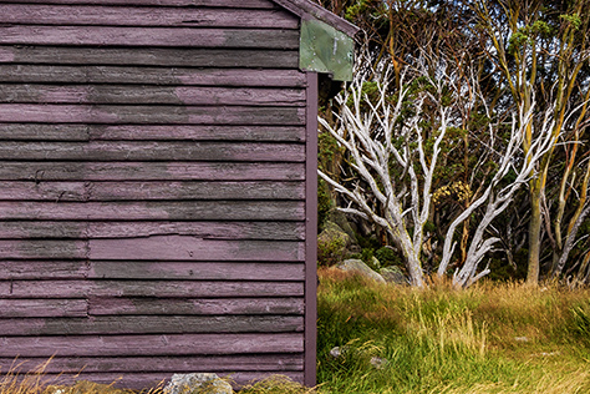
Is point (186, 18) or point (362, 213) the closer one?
point (186, 18)

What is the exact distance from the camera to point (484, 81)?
17.8 meters

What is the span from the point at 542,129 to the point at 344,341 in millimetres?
9374

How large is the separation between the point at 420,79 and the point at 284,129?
35.2 ft

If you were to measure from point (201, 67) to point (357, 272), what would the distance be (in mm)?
8549

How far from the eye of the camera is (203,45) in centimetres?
636

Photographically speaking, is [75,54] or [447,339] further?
[447,339]

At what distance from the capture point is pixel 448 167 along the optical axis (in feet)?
53.8

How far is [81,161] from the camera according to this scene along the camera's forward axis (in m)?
6.39

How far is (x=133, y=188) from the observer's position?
21.0 ft

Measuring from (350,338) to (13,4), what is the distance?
5.02 m

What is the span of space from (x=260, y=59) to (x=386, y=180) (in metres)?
8.42

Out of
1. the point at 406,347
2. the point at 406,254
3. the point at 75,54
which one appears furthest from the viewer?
the point at 406,254

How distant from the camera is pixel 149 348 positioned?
21.3 feet

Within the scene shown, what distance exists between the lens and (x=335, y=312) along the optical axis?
934 cm

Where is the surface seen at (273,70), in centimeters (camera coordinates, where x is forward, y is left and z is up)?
(636, 19, 115)

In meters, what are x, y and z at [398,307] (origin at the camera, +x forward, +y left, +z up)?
(9.84, -1.45, -1.51)

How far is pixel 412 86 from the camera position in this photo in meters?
16.6

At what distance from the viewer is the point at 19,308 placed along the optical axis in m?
6.45

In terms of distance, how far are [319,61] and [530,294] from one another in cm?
585

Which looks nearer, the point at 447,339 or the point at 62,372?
the point at 62,372

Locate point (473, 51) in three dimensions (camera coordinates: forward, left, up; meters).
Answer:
(17.13, -4.46, 3.62)

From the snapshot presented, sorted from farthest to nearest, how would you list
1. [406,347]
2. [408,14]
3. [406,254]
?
[408,14], [406,254], [406,347]
